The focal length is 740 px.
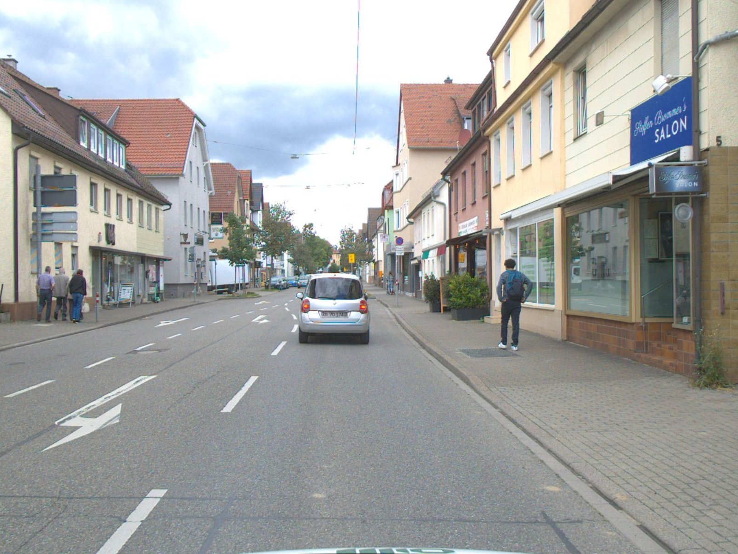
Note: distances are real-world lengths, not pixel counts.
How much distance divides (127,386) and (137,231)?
30639 mm

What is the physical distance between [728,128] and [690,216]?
3.85ft

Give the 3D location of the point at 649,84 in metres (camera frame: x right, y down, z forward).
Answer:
(4.42, -2.90, 11.81)

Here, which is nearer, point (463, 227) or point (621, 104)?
point (621, 104)

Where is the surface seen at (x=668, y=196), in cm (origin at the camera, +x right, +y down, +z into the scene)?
(393, -101, 985)

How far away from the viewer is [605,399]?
9.15m

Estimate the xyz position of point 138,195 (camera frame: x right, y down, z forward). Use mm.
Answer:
(-12307, -4104, 39441)

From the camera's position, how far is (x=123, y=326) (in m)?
24.8

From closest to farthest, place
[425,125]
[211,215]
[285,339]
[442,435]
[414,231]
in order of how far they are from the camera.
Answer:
[442,435]
[285,339]
[414,231]
[425,125]
[211,215]

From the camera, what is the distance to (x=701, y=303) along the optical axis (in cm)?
997

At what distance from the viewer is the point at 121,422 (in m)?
7.67

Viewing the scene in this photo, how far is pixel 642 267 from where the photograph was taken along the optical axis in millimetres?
14239

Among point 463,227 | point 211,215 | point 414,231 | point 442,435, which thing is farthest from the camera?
point 211,215

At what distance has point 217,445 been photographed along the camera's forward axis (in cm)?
678

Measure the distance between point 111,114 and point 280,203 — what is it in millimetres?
27106

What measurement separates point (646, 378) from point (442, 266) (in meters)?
25.9

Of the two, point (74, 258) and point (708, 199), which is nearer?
point (708, 199)

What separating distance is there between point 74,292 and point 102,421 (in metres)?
17.9

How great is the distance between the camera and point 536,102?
18.0 m

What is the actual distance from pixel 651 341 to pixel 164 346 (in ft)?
33.2

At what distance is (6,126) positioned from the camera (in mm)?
23636

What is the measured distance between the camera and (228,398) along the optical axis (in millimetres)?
9202

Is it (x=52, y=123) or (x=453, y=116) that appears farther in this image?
(x=453, y=116)
